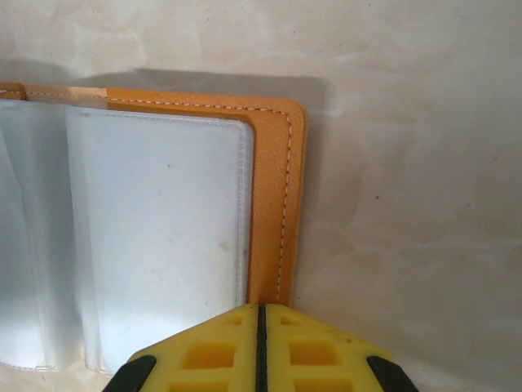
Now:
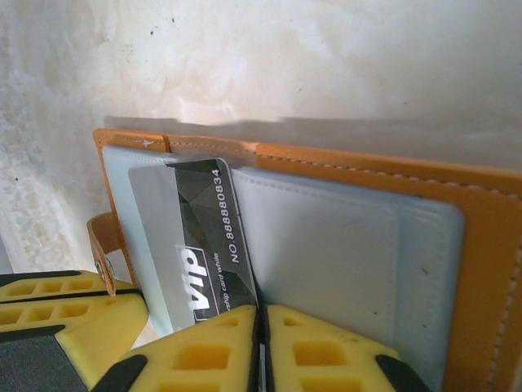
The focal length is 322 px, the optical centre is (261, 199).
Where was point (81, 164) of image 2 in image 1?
out of view
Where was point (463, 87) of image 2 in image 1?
[335, 20]
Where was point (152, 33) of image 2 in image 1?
out of view
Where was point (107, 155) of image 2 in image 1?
out of view
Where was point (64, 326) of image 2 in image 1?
out of view
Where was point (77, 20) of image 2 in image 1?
out of view
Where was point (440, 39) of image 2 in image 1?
out of view
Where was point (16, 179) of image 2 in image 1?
out of view
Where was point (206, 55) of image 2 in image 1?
out of view
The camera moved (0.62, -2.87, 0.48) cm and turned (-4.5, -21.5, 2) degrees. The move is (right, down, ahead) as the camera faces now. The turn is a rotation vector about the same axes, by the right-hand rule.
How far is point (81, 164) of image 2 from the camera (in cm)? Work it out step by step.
Match in image 1: out of view, so can't triangulate
Depth ≈ 18.4 cm
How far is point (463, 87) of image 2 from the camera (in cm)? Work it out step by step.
Match in image 1: (335, 20)
Lens distortion: small
Without the rotation = (335, 20) rotated by (4.5, 21.5, -2) degrees = (482, -58)
Parallax in y = -58 - 87 = -145 px
Pixels from centre = -58 - 199 = -257 px
Depth = (focal length · move down - pixels from centre · move ahead) / parallax = (322 · (-2.87) - (-257) · 0.48) / (-145) = (-924.14 - (-123.36)) / (-145) = -800.78 / (-145) = 5.5 cm
